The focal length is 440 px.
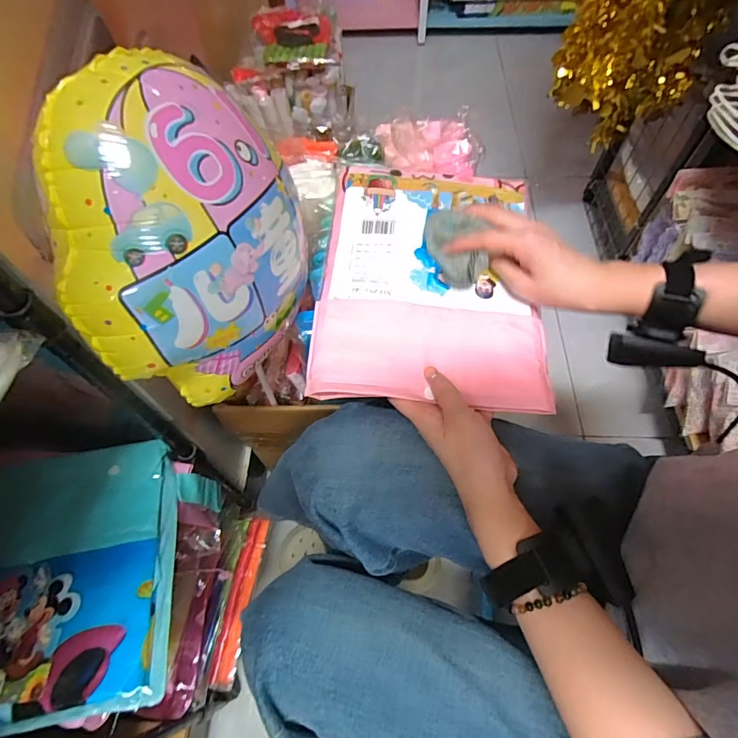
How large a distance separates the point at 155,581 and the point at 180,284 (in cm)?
26.8

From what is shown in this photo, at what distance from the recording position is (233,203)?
0.972ft

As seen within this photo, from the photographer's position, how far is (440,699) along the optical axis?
31.3cm

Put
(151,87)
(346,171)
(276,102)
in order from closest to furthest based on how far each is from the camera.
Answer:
(151,87) < (346,171) < (276,102)

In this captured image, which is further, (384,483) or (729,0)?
(729,0)

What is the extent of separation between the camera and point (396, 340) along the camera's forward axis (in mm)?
389

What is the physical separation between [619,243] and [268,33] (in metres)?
0.876

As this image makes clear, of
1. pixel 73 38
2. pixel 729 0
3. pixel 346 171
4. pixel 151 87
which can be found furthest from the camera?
pixel 729 0

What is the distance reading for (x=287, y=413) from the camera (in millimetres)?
567

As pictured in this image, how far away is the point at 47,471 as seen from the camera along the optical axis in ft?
1.463

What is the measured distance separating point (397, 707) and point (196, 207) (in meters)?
0.367

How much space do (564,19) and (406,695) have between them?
8.249 feet

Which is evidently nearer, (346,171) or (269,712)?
(269,712)

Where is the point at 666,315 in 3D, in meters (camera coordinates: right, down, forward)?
(0.246, -0.044, 0.367)

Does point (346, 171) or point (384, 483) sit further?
point (346, 171)

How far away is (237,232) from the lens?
0.989 ft

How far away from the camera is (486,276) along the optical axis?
431 mm

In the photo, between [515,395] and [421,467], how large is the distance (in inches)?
4.01

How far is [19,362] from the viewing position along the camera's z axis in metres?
0.239

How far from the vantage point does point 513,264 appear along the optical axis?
0.399 meters

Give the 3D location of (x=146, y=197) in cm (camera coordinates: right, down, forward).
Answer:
(-13.2, -10.2, 26.3)

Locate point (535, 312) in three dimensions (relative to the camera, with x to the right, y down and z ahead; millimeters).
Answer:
(158, -54, 419)

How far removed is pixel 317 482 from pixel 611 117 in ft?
3.243
